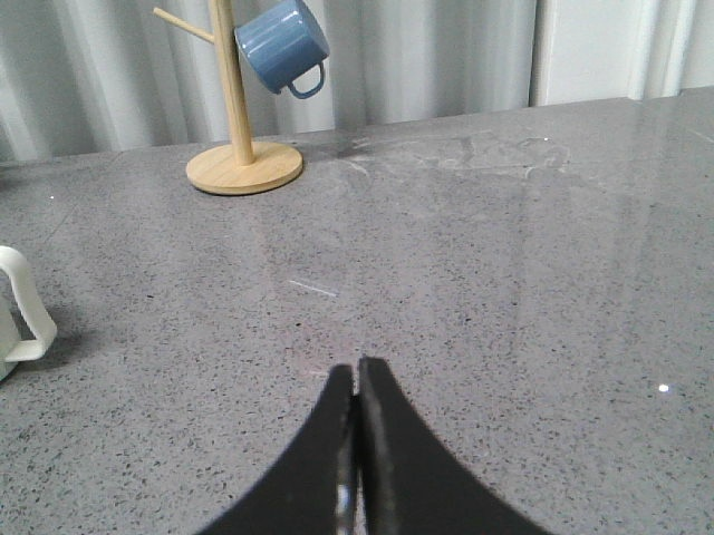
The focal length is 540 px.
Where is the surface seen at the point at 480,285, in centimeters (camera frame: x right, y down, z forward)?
(8.4, 2.1, 38.5)

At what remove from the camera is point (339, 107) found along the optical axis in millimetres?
732

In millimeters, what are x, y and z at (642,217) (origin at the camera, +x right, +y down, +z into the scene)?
(230, -31, 452)

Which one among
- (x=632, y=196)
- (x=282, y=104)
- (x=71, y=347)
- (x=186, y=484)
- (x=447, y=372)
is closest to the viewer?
(x=186, y=484)

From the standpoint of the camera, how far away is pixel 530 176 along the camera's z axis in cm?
54.4

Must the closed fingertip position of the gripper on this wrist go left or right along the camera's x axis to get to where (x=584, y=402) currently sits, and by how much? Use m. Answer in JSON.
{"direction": "right", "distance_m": 0.115}

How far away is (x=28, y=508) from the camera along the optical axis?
0.258 m

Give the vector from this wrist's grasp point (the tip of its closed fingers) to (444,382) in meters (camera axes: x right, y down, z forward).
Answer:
(0.046, 0.039, 0.188)

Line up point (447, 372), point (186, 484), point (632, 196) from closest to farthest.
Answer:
point (186, 484) → point (447, 372) → point (632, 196)

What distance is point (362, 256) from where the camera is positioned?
0.434 metres

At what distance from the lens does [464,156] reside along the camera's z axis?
0.603 meters

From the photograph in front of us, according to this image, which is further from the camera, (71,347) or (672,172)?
(672,172)

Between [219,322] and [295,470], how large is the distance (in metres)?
0.310

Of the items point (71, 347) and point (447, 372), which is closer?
point (447, 372)

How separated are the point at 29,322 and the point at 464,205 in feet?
1.143

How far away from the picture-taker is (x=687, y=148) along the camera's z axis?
57.3cm

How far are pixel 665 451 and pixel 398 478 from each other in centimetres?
23.7

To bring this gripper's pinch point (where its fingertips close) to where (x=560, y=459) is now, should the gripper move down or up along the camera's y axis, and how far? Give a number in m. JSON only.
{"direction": "down", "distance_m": 0.063}

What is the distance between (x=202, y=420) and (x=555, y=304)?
22.9cm

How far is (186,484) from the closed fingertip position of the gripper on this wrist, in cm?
18.5

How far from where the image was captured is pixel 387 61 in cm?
70.8

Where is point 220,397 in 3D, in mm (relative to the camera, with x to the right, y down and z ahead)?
(-80, 80, 311)

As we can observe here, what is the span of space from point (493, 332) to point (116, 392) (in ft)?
0.749

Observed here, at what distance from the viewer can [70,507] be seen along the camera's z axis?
0.843 ft

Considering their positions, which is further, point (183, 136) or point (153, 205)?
point (183, 136)

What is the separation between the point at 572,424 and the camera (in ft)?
0.901
